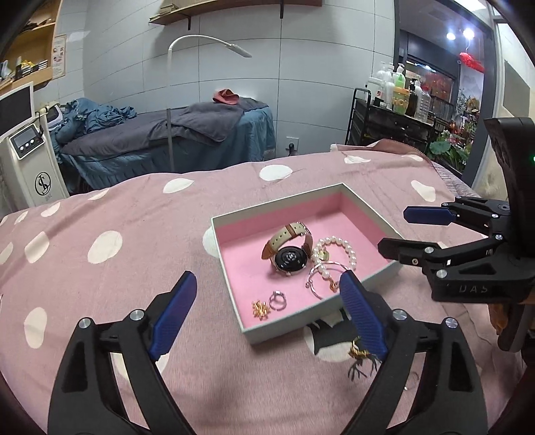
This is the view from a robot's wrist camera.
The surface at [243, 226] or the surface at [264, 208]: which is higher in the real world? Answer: The surface at [264, 208].
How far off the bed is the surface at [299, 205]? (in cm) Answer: About 3.0 cm.
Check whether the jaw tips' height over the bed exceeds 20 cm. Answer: No.
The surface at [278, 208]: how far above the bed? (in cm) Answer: About 3.4 cm.
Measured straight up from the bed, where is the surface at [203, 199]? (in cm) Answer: About 0.0 cm.
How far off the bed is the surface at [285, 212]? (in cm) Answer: About 2.4 cm.
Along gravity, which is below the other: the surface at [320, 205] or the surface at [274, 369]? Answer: The surface at [274, 369].
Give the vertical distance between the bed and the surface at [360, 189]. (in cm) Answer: About 1.6 cm.
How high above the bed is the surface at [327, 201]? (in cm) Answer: About 2.7 cm.
